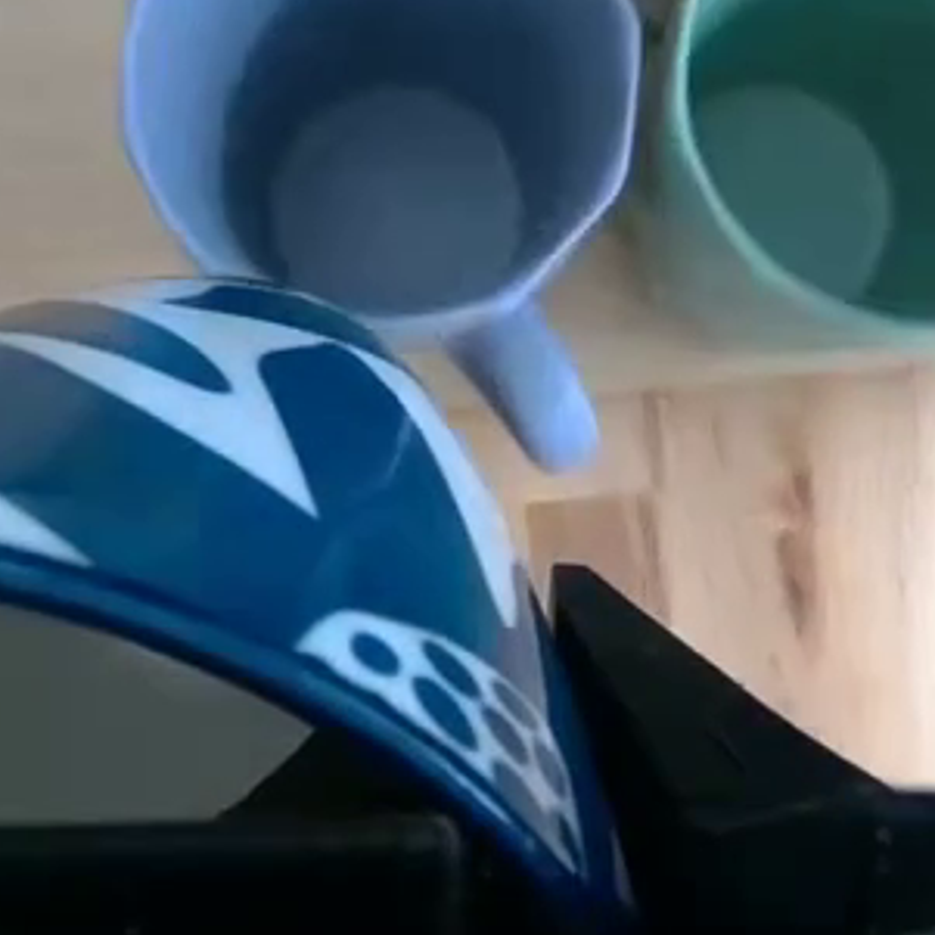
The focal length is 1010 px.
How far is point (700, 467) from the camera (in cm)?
31.0
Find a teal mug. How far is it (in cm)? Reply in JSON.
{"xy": [933, 97], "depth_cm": 22.2}
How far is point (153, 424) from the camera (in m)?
0.078
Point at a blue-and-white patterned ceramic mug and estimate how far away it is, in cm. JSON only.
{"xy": [48, 594], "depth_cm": 5.4}
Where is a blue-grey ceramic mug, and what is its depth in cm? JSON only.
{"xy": [380, 54], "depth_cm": 24.2}
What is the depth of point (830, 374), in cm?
30.9
